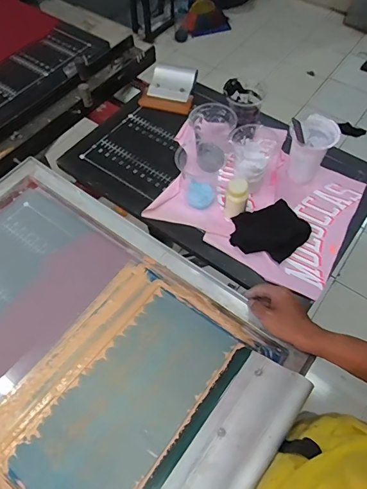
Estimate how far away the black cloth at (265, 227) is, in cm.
72.6
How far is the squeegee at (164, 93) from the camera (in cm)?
91.4
